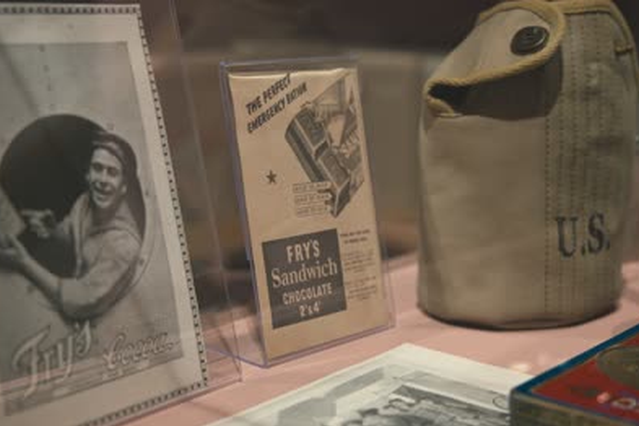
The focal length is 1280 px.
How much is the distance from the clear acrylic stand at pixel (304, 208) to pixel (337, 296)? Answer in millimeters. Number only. 58
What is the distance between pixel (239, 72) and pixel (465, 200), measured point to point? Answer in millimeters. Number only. 160
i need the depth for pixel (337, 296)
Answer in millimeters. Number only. 785
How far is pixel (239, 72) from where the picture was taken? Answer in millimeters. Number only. 752
